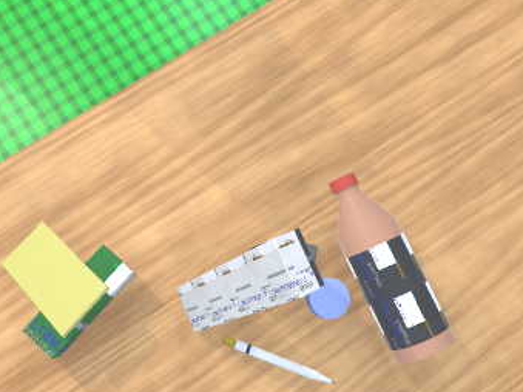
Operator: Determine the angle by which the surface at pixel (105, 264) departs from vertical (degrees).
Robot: Around 90°
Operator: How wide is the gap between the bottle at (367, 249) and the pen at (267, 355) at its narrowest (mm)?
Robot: Around 66mm
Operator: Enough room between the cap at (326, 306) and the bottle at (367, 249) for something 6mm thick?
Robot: Yep
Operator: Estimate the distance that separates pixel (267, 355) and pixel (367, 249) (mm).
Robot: Around 156mm
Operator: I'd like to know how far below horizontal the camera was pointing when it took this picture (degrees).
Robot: Around 78°
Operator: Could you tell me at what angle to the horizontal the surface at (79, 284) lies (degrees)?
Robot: Around 33°
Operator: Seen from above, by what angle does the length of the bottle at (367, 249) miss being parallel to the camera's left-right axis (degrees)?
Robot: Around 65°
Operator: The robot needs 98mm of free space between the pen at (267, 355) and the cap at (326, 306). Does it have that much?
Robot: Nope
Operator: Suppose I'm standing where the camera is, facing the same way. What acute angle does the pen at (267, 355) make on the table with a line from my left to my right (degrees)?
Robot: Around 20°
